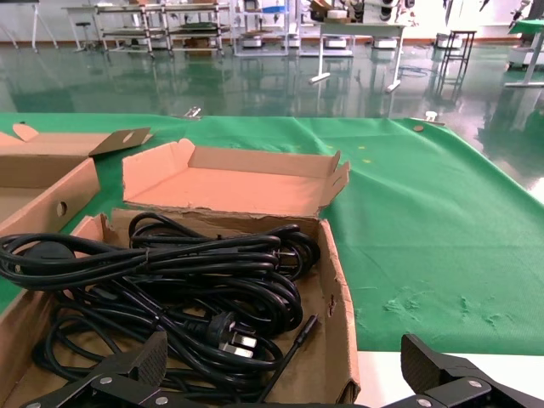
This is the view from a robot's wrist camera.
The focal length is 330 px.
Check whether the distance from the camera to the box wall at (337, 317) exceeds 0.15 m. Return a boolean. true
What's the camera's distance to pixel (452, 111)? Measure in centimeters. 274.4 cm from the camera.
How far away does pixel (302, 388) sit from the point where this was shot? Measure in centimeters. Pixel (302, 388) sits about 24.9 cm away.
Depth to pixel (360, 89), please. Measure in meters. It's 3.277 m away.
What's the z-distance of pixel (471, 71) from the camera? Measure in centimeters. That's 376.8 cm.
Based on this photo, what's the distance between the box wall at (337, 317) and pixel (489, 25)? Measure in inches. Approximately 212.0 in.
